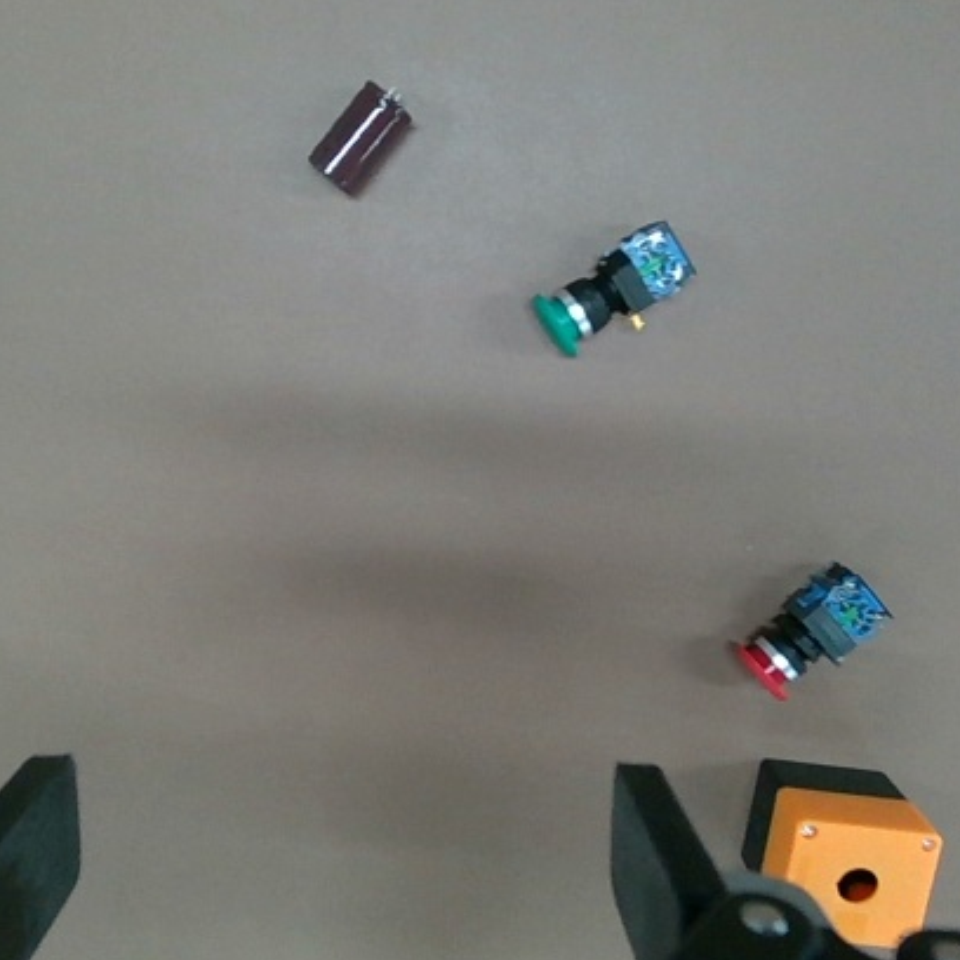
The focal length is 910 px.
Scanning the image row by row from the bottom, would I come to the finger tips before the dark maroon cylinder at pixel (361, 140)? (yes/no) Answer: yes
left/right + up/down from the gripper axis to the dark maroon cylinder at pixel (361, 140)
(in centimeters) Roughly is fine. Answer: left by 1cm, up by 18cm
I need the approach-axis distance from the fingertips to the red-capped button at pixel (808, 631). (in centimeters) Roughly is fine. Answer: 33cm
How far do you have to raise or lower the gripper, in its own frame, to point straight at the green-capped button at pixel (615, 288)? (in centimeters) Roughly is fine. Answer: up by 11cm
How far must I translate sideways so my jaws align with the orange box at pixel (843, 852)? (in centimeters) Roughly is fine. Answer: right by 24cm
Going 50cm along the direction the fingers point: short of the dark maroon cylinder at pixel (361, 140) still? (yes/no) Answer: no
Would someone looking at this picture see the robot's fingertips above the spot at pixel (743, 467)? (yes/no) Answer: no
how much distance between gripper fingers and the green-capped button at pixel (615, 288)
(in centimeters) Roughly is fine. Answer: 35cm
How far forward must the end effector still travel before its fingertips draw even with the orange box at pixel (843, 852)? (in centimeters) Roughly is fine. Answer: 30cm
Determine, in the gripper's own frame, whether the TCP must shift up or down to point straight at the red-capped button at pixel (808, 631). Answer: down
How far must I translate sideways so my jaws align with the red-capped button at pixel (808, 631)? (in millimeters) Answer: right by 233mm
